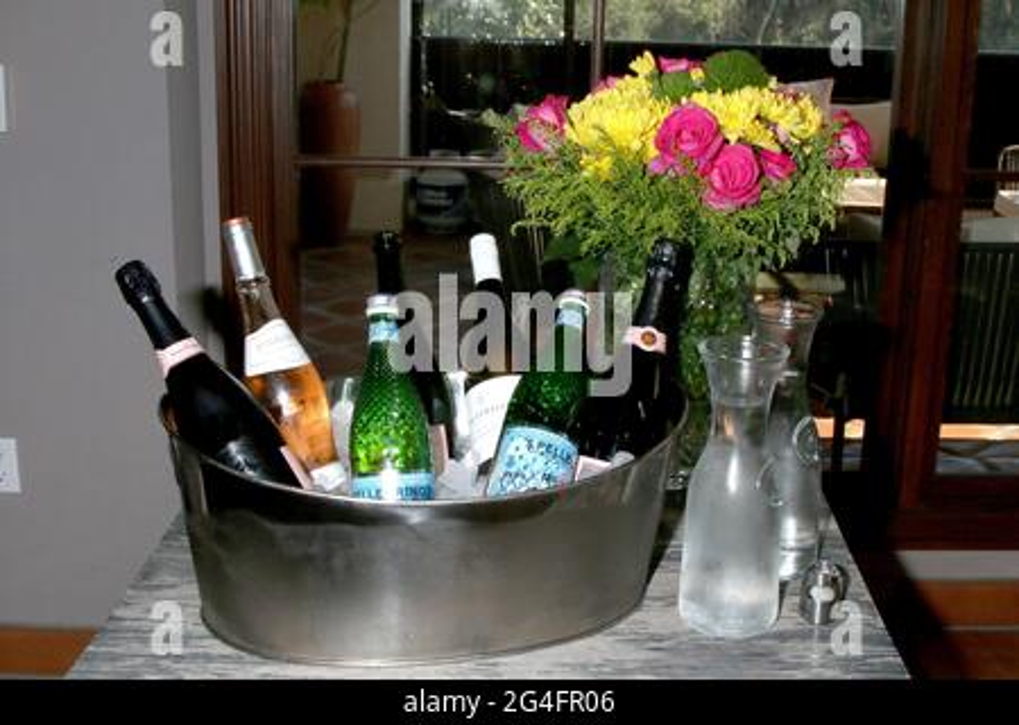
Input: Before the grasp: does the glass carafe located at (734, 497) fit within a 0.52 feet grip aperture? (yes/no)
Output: Yes.
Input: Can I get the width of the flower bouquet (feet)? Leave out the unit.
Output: 1.1
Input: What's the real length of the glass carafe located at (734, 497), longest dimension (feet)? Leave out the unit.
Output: 0.9
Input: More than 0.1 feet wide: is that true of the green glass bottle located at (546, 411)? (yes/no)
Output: Yes.
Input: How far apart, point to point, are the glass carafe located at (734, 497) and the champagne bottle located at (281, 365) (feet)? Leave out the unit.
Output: 1.6
